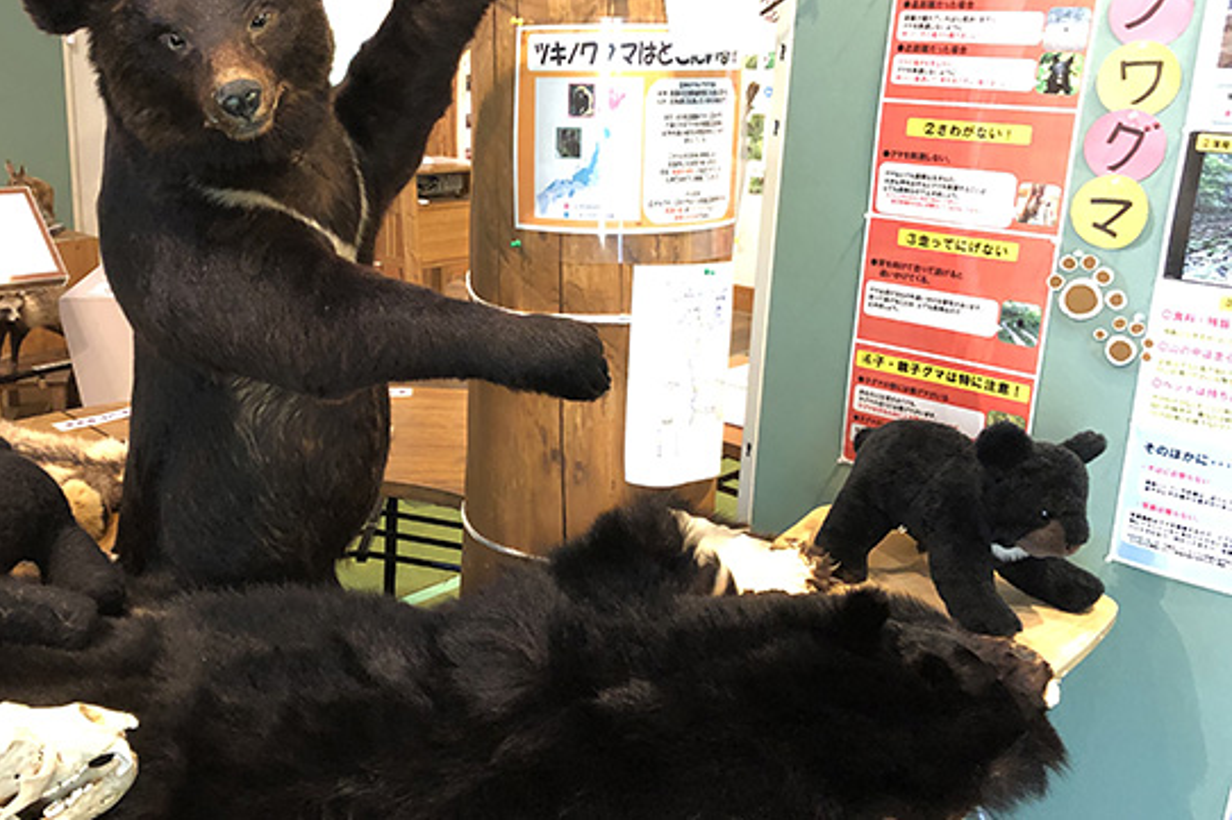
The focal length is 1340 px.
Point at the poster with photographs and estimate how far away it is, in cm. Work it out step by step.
Pixel: (623, 130)
Edges: (517, 103), (737, 160)
Span in pixels = √((737 - 517)² + (160 - 103)²) = 227 px
Actual span ≈ 35.2 cm
Depth = focal length · actual span / span in pixels = 1340 · 35.2 / 227 = 207.8 cm
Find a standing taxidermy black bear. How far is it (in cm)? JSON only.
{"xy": [282, 237], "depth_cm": 185.8}
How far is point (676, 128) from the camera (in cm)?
206.1
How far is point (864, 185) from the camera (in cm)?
262.3
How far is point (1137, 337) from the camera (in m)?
2.337
